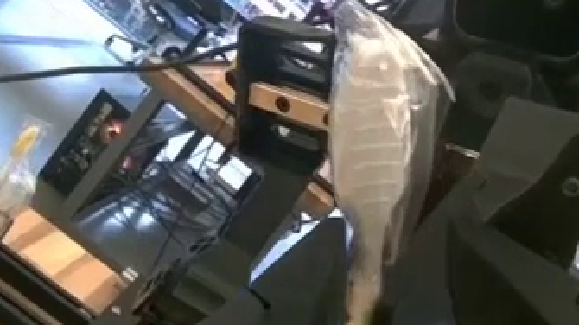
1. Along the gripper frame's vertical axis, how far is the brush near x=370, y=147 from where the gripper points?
1.9 cm up.
